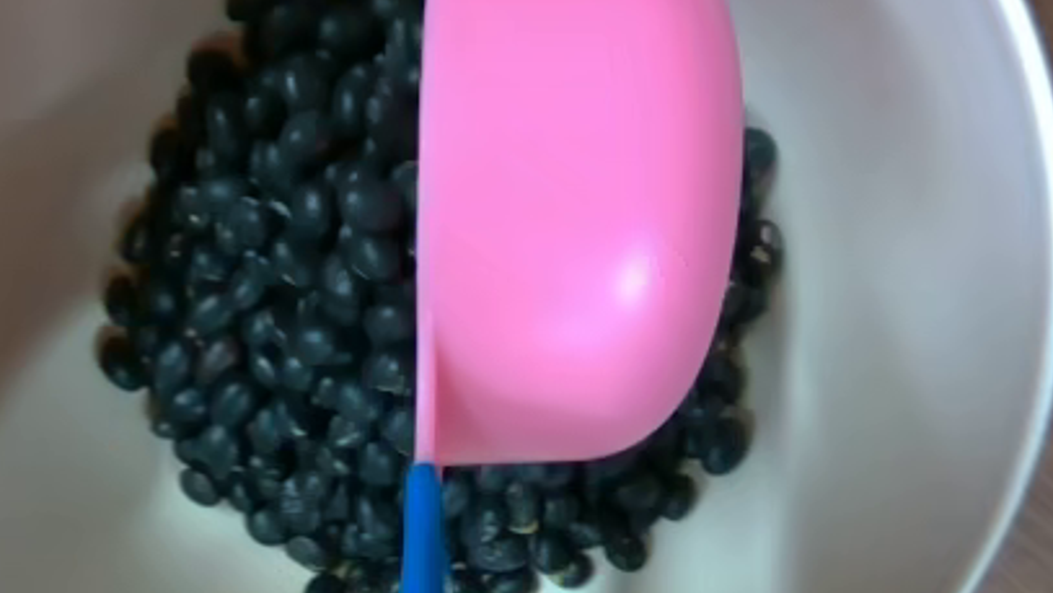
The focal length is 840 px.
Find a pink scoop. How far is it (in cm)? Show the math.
Pixel: (580, 53)
Edges: (420, 209), (736, 209)
Apparent size = 736 − 420 = 316 px
True size ≈ 3.7 cm
Distance from the camera = focal length × true size ÷ apparent size = 840 × 3.7 ÷ 316 = 9.8 cm
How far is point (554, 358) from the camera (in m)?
0.099
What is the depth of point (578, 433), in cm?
10.6
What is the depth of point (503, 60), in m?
0.094
